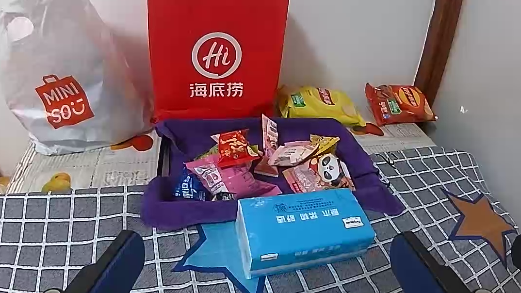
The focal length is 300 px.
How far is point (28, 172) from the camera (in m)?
0.414
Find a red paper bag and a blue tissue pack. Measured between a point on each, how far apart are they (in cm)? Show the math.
Red paper bag: pixel (214, 35), depth ≈ 46.1 cm
Blue tissue pack: pixel (284, 232), depth ≈ 32.7 cm
Gap across the image ≈ 30.0 cm
Depth gap = 46.1 − 32.7 = 13.4 cm
Total distance = √(gap across the image² + depth gap²) = √(30.0² + 13.4²) = 32.9 cm
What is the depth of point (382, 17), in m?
0.651
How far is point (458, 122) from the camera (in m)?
0.684
